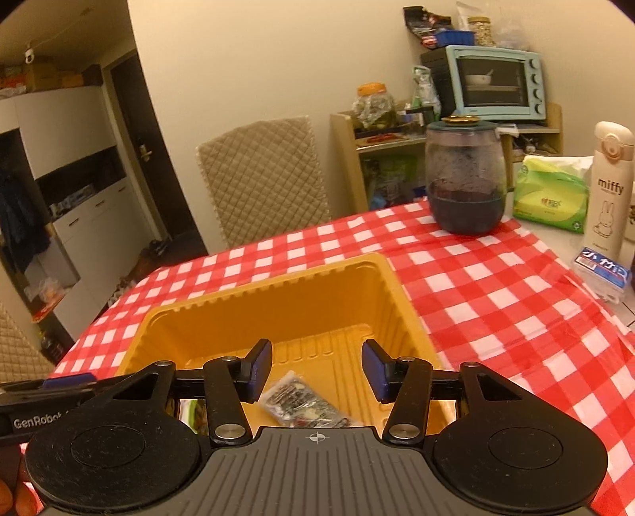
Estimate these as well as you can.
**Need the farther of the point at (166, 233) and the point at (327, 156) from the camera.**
The point at (166, 233) sits farther back.

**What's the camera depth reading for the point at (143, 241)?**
About 2.65 metres from the camera.

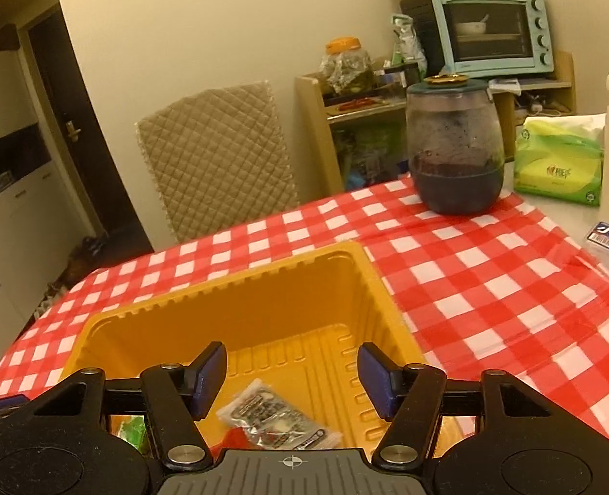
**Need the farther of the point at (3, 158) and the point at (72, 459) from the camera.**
The point at (3, 158) sits farther back.

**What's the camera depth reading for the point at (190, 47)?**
About 1.07 metres from the camera.

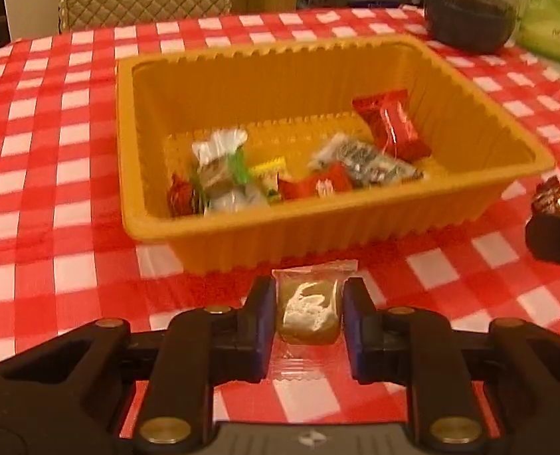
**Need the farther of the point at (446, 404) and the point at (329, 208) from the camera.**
The point at (329, 208) sits farther back.

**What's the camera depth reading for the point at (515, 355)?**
About 0.08 metres from the camera.

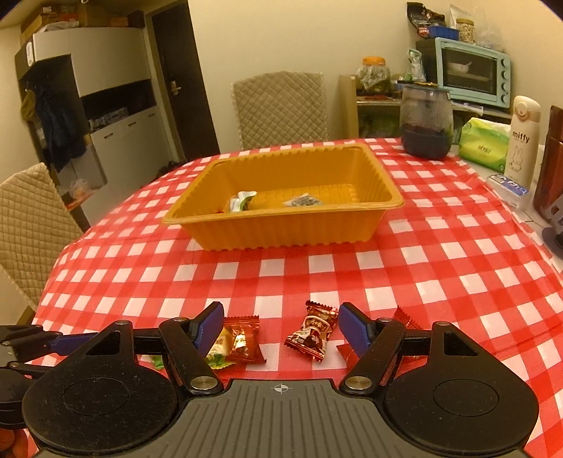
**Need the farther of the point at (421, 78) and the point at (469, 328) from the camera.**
The point at (421, 78) sits farther back.

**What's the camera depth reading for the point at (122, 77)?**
About 1.93 metres from the camera.

